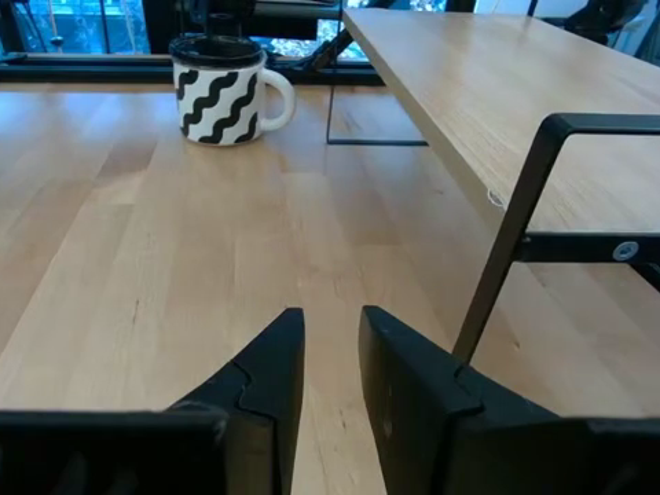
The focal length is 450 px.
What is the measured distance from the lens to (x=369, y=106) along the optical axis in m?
0.68

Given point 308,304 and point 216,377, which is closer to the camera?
point 216,377

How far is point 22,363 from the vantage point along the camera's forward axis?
251mm

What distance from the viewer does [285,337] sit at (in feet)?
0.28

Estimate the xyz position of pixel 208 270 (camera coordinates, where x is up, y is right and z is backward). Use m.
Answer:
(-0.018, -0.095, -0.340)

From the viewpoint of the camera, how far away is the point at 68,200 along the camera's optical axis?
402mm

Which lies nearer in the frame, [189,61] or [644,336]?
[644,336]

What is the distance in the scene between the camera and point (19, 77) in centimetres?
66.0

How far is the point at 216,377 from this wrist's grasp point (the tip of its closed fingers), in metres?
0.05

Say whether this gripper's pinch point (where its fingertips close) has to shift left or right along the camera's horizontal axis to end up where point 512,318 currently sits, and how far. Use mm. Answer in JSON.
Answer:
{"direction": "right", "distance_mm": 129}

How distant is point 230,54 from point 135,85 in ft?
0.91

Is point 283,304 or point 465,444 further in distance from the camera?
point 283,304

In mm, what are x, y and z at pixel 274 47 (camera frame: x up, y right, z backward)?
(366, -103, -811)

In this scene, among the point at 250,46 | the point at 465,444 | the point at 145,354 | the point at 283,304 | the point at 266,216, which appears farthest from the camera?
the point at 250,46

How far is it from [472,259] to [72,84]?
656 mm

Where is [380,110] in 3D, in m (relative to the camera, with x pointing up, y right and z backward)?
(0.203, 0.073, -0.670)

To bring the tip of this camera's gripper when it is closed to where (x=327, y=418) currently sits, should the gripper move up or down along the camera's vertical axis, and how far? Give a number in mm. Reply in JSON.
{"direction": "down", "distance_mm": 75}

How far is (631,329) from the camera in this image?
0.33m

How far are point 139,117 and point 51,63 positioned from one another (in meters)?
0.26

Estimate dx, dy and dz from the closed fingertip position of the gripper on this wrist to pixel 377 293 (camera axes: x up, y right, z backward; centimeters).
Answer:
(-1.4, 3.4, -22.7)

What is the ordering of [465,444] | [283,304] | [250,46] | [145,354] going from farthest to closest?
[250,46] > [283,304] > [145,354] > [465,444]

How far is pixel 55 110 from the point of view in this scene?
576 millimetres

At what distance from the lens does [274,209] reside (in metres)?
0.42

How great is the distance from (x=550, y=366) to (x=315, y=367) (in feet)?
0.50

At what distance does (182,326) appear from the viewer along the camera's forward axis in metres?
0.29

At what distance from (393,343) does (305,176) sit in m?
0.41

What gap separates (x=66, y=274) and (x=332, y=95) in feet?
1.50
